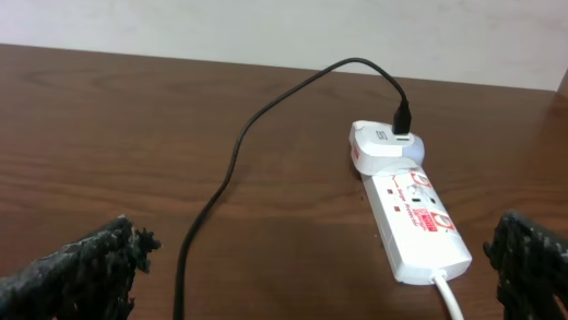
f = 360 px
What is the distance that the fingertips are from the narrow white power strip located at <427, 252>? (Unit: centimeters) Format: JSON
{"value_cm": 21.8}

